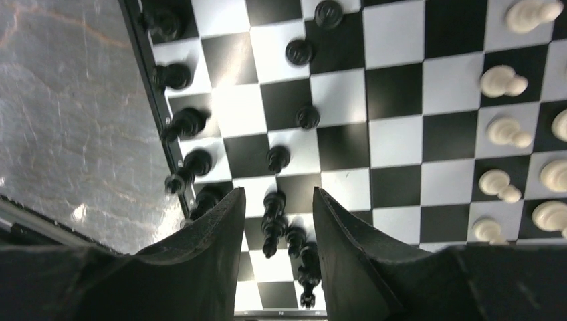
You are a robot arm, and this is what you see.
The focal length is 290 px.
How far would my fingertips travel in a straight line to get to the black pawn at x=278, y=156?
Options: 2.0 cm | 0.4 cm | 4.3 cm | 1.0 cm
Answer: 4.3 cm
